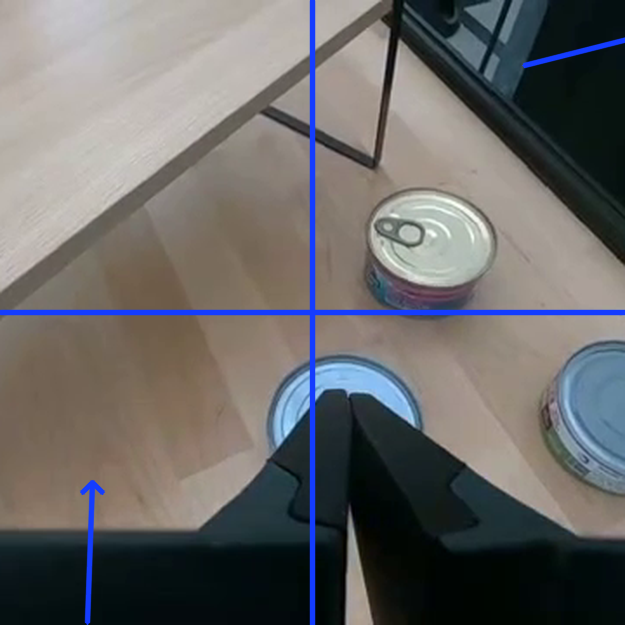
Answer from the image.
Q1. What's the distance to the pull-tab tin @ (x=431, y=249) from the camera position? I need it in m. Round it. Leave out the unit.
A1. 0.36

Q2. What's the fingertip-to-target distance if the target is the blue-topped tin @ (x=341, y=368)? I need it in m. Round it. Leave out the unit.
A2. 0.21

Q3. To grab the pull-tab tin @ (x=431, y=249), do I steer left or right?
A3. right

